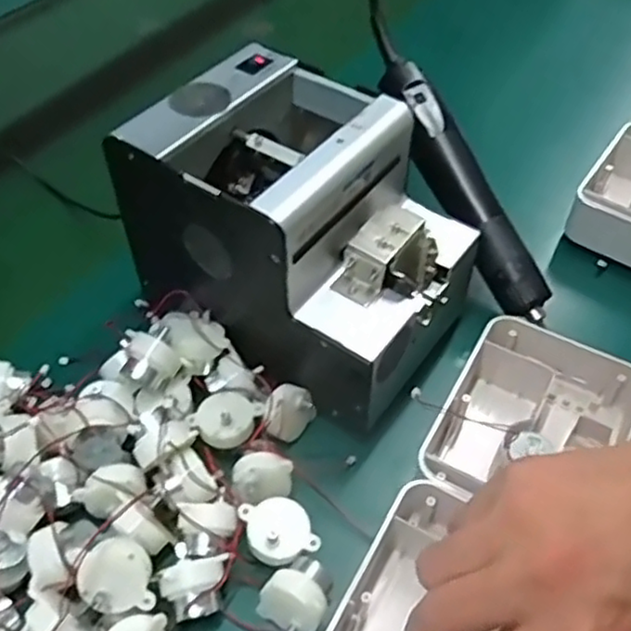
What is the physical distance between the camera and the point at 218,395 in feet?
1.324

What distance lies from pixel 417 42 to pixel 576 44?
222 mm

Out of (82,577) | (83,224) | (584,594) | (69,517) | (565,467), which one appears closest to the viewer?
(584,594)

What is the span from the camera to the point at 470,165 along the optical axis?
1.534ft

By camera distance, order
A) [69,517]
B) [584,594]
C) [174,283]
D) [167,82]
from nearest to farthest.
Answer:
[584,594]
[69,517]
[174,283]
[167,82]

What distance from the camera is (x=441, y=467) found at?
14.04 inches

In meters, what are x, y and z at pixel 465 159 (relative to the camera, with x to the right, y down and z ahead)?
(0.103, -0.107, 0.466)

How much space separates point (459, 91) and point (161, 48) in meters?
0.467

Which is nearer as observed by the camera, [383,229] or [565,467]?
[565,467]

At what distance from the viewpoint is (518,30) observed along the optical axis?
947 millimetres

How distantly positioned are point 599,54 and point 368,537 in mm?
812

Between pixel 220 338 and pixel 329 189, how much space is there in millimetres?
116

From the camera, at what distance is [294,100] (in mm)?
428

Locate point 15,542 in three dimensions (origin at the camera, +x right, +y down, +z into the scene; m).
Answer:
(-0.148, 0.112, 0.339)

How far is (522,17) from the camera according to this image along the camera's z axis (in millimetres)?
932

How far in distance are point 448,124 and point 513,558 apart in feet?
1.039

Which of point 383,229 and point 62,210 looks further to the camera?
point 62,210

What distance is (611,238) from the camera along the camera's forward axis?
492 mm

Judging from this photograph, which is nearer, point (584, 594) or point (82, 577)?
point (584, 594)

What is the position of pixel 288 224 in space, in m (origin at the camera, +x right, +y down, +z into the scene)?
(-0.013, -0.044, 0.330)

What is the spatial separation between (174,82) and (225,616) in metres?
0.623

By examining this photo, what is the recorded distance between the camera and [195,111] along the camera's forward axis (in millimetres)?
379

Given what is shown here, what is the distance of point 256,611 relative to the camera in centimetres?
35.0
